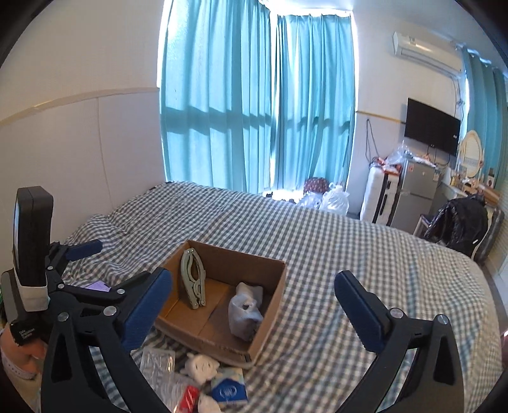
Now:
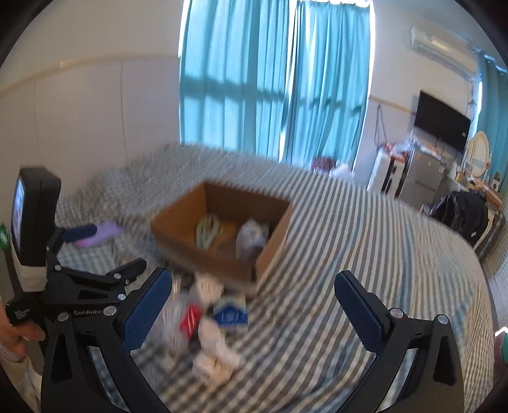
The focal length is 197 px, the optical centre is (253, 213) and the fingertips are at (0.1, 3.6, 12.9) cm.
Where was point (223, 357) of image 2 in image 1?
out of view
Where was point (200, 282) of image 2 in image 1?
[194, 363]
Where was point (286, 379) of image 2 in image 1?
out of view
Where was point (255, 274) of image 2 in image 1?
[250, 358]
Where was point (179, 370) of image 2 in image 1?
out of view
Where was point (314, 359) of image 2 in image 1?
out of view
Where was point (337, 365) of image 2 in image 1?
out of view
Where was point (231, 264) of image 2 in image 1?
[224, 351]
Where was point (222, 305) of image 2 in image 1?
[219, 380]
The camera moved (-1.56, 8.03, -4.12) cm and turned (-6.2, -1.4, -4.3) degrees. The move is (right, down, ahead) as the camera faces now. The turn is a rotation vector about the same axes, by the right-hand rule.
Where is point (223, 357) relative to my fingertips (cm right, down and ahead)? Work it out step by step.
Match in image 1: out of view, so can't triangulate
Depth by eye ≈ 19.5 cm
Right of the camera ≈ -3.8 cm
Down from the camera ≈ 18.0 cm
From the fingertips = (right, down, depth) - fingertips = (-3.8, 18.0, 19.5) - (0.1, 3.6, 12.9) = (-3.9, 14.4, 6.6) cm
Between the fingers? no
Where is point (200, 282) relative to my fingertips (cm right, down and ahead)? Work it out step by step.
Match in image 1: (194, 363)
Lens distortion: too large to triangulate
Depth by eye ≈ 28.3 cm
Right of the camera ≈ -8.3 cm
Down from the camera ≈ 10.7 cm
From the fingertips = (right, down, depth) - fingertips = (-8.3, 10.7, 28.3) - (0.1, 3.6, 12.9) = (-8.4, 7.1, 15.4) cm
Between the fingers? no
